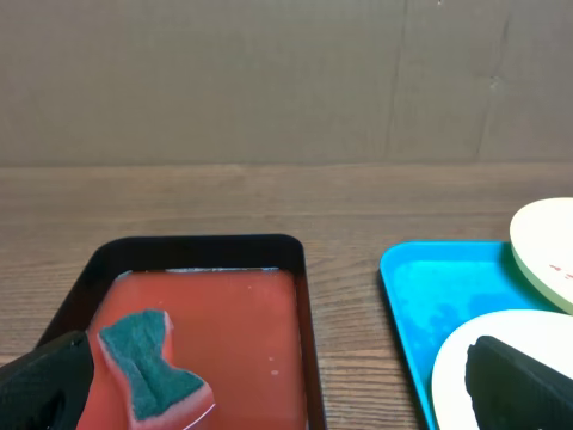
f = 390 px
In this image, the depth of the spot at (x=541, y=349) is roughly 28.9 cm.
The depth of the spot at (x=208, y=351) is 29.3 cm.
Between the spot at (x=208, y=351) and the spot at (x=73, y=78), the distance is 47.7 cm.
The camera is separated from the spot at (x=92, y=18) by 52.3 cm.
